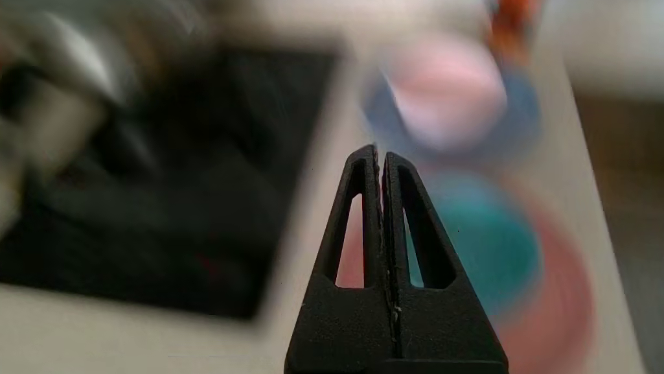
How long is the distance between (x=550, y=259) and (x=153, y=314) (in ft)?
1.108

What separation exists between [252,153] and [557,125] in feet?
1.131

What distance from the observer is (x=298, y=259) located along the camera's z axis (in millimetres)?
386

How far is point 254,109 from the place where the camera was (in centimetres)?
51.9

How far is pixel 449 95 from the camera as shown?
0.494 metres

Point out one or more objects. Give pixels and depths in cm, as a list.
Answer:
- teal bowl (489, 246): 34.1 cm
- larger salmon-pink plate (556, 323): 31.9 cm

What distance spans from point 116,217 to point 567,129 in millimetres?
493

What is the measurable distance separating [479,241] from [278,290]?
175 millimetres

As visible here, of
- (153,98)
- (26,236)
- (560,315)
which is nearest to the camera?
(560,315)

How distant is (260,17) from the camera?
0.676 meters

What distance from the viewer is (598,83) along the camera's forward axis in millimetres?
560

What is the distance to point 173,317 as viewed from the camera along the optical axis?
36.0 centimetres

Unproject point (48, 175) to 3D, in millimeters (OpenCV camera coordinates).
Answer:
(-321, -13, 476)

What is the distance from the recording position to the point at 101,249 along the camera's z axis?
1.340 ft

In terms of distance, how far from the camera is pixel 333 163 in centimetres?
45.4

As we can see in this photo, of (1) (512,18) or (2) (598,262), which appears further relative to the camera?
(1) (512,18)

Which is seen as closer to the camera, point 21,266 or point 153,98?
point 21,266

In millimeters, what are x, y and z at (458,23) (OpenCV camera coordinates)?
(191, -246, 626)
